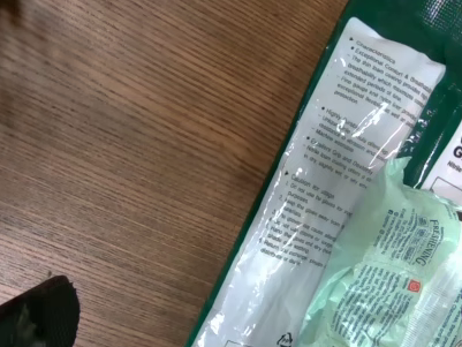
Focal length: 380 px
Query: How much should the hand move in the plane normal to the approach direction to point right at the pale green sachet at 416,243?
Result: Right 5.8 centimeters / down 2.2 centimeters
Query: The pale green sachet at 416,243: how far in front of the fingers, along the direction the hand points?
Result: 4.9 centimeters
